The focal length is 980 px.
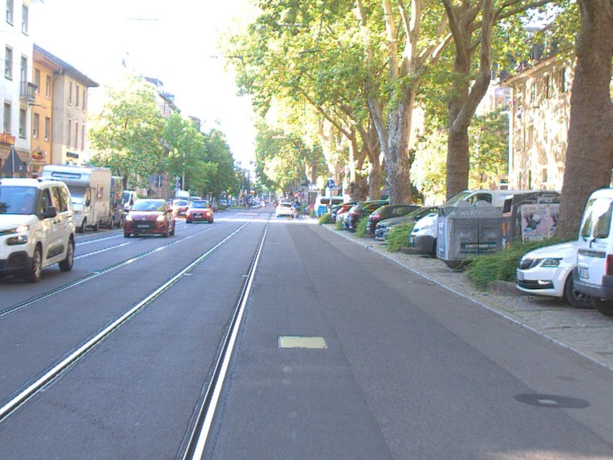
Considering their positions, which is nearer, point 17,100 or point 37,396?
point 37,396

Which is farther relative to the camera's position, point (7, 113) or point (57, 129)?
point (57, 129)

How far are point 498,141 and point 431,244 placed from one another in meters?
51.8

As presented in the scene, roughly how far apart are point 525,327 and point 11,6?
51.5m

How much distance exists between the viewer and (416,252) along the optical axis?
3045 cm

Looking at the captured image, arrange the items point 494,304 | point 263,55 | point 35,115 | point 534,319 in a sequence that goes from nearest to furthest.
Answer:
point 534,319, point 494,304, point 263,55, point 35,115

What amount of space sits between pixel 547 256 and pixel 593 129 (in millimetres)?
4441

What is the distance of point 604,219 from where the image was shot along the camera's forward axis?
13.9m

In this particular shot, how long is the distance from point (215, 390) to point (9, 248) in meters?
9.97

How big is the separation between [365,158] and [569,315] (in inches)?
2282

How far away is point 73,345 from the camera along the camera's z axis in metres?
10.2

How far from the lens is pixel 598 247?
45.2 feet

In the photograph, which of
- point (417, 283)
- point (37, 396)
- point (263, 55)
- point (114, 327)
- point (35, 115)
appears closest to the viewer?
point (37, 396)

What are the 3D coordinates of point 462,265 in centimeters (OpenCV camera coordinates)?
(375, 80, 2369)

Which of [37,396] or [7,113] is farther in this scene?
[7,113]

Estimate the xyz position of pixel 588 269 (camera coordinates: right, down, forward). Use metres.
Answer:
(4.11, 0.54, 14.39)

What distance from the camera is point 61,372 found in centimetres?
869

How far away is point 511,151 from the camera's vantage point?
72.2m

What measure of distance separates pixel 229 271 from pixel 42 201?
4.08 metres

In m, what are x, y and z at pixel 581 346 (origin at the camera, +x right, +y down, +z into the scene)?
(3.15, 1.26, 11.33)

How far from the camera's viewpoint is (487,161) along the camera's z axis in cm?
7767

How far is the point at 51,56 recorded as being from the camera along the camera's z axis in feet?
228

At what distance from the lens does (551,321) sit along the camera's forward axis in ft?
44.2
